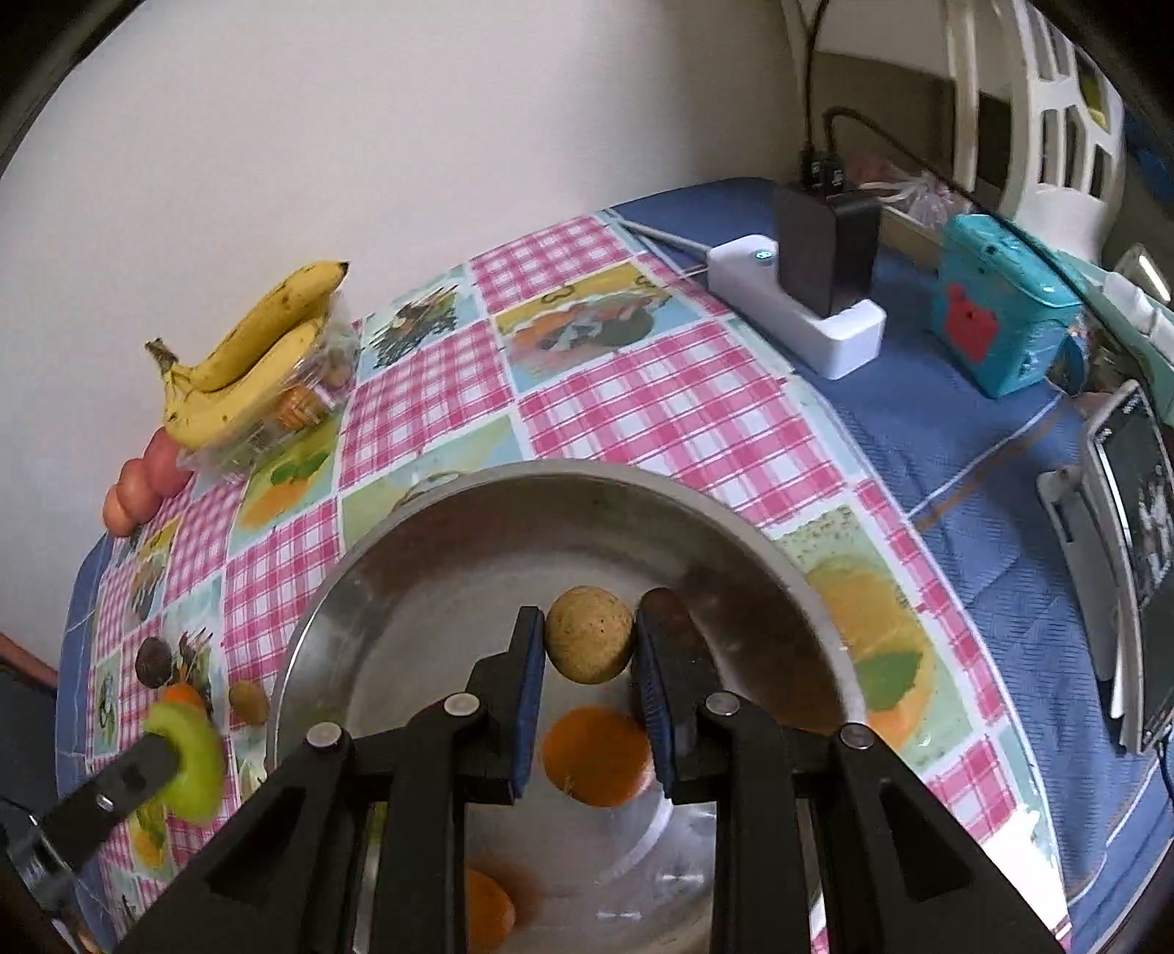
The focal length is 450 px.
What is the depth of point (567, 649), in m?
0.112
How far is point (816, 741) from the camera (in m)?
0.071
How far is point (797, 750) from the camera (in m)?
0.069
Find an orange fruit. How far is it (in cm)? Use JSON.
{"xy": [596, 756], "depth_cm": 12.0}
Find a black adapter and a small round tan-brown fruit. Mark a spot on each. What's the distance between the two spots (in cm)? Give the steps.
Black adapter: at (825, 246), depth: about 15.9 cm
Small round tan-brown fruit: at (588, 635), depth: about 11.2 cm
Gap across the image: about 18.6 cm
Depth gap = 15.9 - 11.2 = 4.7 cm
Distance = sqrt(gap across the image^2 + depth gap^2) = sqrt(18.6^2 + 4.7^2) = 19.2 cm
